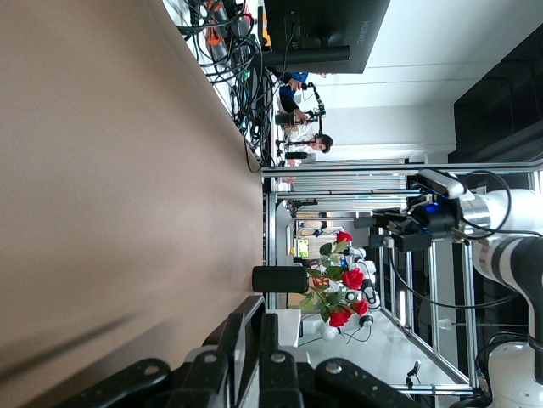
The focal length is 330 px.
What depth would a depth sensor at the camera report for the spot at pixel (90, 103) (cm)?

30.5 centimetres

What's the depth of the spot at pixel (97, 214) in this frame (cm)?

31.7 centimetres

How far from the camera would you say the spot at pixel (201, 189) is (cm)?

63.4 centimetres

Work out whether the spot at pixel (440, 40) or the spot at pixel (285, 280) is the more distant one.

the spot at pixel (440, 40)

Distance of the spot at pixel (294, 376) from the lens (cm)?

10.5 centimetres

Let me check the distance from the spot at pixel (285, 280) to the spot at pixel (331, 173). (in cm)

54.2 centimetres

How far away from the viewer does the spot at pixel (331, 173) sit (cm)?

145.5 centimetres

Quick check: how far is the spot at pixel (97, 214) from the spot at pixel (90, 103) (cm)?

10.5 centimetres

